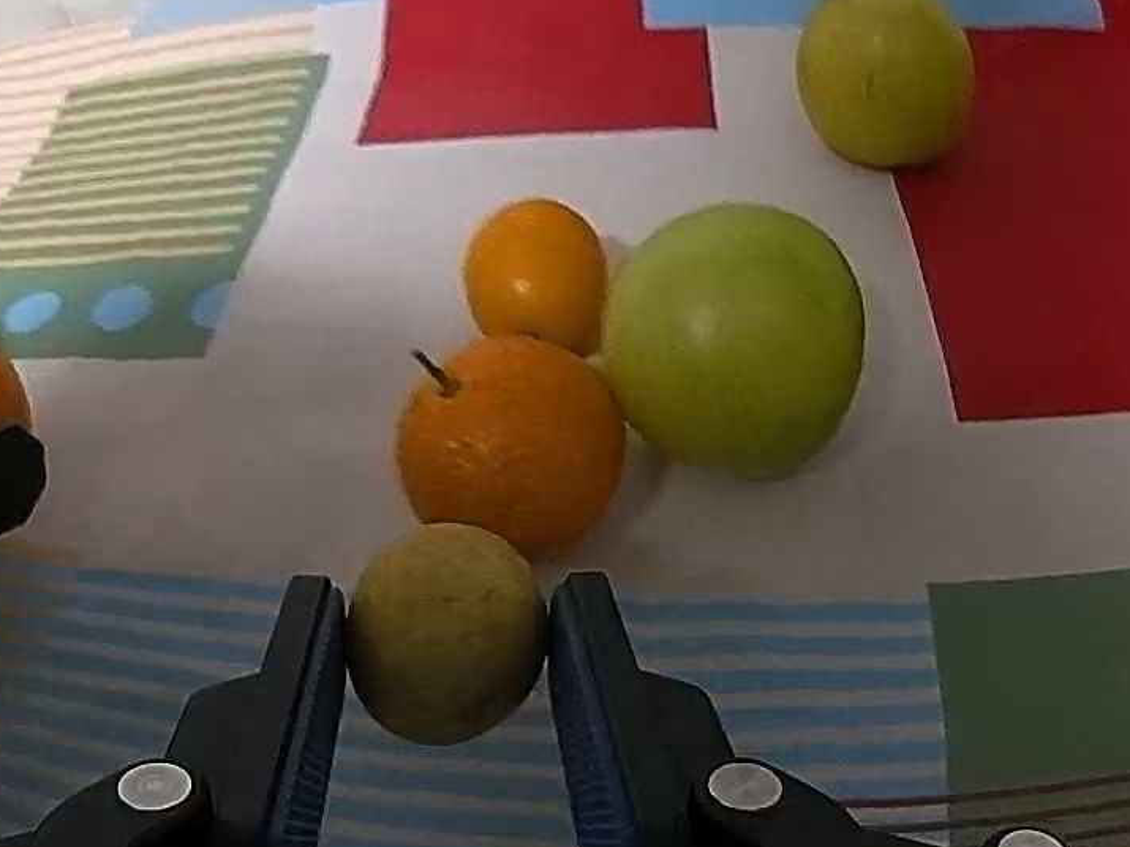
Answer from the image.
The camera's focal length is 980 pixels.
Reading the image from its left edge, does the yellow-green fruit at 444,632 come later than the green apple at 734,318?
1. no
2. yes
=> 1. no
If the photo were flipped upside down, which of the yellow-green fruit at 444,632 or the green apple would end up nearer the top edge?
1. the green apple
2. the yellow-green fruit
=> 2. the yellow-green fruit
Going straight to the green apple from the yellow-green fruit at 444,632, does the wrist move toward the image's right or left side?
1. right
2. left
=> 1. right
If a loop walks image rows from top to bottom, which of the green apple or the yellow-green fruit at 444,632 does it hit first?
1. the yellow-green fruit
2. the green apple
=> 2. the green apple
